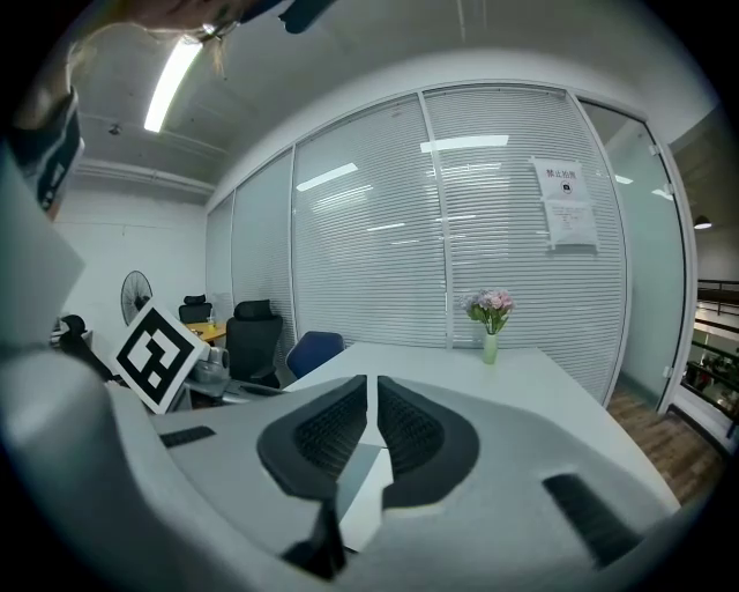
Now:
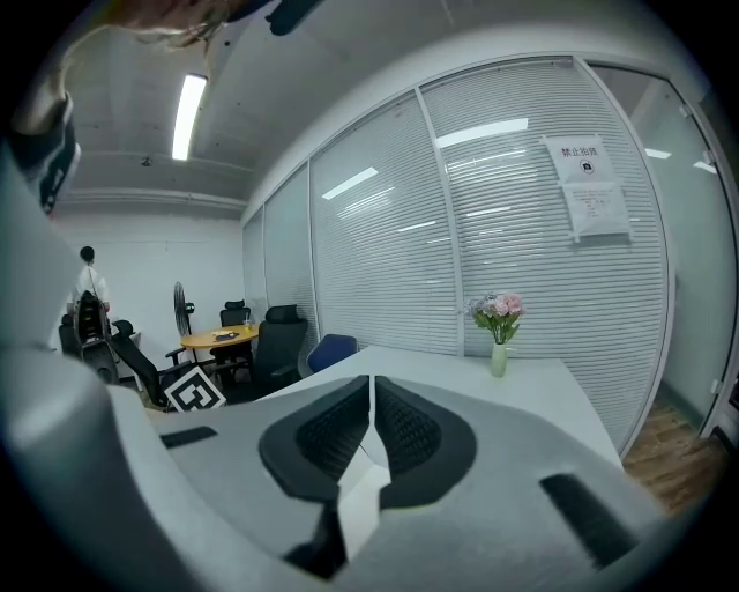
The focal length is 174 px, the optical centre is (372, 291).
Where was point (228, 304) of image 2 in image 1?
[187, 299]
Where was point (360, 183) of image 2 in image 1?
[352, 175]
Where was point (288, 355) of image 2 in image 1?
[260, 354]
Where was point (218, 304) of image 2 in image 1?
[177, 299]
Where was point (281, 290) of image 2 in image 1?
[248, 285]
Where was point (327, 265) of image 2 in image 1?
[308, 258]
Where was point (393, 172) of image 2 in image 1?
[388, 169]
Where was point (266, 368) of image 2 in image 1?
[236, 369]
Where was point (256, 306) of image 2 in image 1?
[219, 302]
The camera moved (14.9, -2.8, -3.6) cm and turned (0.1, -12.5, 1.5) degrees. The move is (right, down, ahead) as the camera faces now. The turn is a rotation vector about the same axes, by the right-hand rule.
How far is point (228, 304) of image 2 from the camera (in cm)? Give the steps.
In image 1: (187, 299)
Lens distortion: too large to triangulate
Depth ≈ 224.5 cm
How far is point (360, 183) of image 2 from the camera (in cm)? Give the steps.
In image 1: (352, 175)
Lens distortion: too large to triangulate
Depth ≈ 106.8 cm
